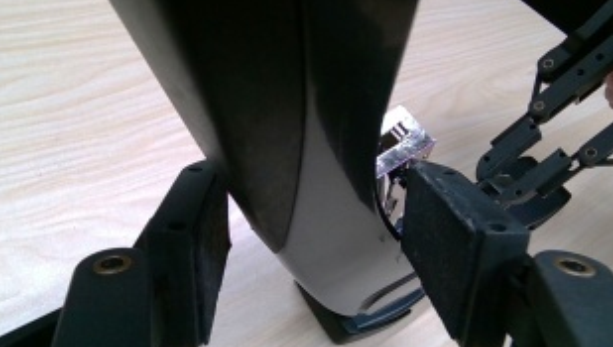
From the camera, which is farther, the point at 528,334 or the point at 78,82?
the point at 78,82

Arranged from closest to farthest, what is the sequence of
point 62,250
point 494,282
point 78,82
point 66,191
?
point 494,282 → point 62,250 → point 66,191 → point 78,82

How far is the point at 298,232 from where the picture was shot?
0.097m

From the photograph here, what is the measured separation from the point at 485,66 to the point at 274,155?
0.433m

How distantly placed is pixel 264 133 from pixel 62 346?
0.041 meters

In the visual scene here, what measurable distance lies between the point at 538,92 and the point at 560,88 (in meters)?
0.014

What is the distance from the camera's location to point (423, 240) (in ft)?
0.336

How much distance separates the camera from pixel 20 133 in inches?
9.54

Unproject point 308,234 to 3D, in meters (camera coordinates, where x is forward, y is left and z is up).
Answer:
(0.100, 0.000, -0.014)

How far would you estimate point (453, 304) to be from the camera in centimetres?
8.8

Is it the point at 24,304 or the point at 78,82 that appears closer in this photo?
the point at 24,304

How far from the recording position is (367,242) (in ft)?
0.399

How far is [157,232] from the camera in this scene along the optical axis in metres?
0.076

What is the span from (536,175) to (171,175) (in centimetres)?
19.9

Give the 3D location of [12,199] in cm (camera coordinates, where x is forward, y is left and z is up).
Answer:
(21.6, 15.3, -1.3)

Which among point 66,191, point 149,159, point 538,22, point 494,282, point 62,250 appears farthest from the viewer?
point 538,22

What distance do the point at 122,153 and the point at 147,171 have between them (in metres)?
0.020

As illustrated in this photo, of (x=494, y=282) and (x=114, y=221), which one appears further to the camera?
(x=114, y=221)

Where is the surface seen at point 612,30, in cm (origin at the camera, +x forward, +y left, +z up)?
(22.2, -15.1, 7.1)

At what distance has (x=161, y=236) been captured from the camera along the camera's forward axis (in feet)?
0.249

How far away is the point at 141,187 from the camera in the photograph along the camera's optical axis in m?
0.244

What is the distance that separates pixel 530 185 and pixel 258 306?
0.497 feet

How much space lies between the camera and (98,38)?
31.0 centimetres
